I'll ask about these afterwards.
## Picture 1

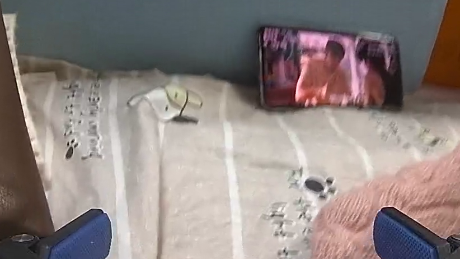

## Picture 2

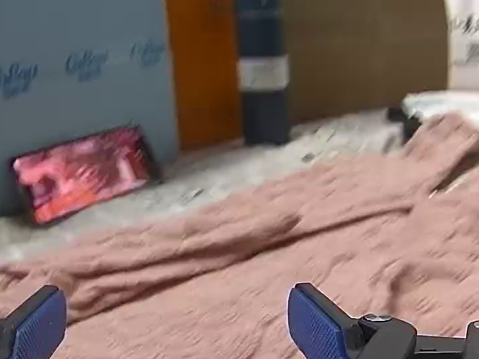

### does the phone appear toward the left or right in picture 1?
right

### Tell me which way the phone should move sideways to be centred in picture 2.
right

